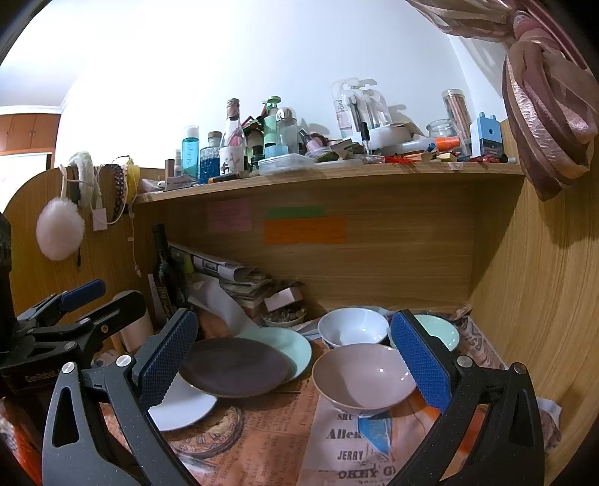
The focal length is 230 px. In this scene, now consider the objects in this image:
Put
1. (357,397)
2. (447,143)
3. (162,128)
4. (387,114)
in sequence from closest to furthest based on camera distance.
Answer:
1. (447,143)
2. (357,397)
3. (387,114)
4. (162,128)

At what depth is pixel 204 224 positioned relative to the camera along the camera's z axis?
64.9 centimetres

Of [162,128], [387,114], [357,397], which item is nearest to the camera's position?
[357,397]

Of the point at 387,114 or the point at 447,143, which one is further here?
the point at 387,114

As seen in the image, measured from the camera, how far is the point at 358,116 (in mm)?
417

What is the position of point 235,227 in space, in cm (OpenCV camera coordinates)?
(-15.9, -5.7, 61.7)

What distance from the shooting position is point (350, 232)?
0.520 meters

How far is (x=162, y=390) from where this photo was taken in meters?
0.068

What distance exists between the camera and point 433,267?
46.8 cm

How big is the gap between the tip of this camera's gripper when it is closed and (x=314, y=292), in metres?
0.458

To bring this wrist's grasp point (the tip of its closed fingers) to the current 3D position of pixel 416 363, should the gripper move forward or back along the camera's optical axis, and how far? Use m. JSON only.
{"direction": "back", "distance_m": 0.051}

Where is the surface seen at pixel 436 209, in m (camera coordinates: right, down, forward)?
(0.320, -0.086, 0.441)

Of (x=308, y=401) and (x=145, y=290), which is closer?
(x=308, y=401)

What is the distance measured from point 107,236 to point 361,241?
58.6 centimetres

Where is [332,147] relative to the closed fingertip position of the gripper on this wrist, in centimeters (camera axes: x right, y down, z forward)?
(4.9, -16.7, 14.7)

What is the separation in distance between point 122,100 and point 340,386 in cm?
136.3

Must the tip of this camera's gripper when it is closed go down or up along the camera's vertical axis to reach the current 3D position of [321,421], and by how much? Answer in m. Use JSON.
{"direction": "down", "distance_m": 0.208}

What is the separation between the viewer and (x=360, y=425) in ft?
0.780

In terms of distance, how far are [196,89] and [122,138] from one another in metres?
0.478

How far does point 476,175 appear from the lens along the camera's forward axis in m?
0.259

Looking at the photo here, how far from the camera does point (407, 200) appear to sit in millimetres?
461

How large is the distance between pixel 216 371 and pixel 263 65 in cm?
75.8

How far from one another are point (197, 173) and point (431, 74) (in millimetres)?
648

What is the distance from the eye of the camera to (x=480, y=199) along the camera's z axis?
0.371 meters

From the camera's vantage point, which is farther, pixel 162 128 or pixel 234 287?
pixel 162 128

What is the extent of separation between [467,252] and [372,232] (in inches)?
9.66

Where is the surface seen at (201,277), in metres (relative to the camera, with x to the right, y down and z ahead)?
(-0.213, 0.070, 0.504)
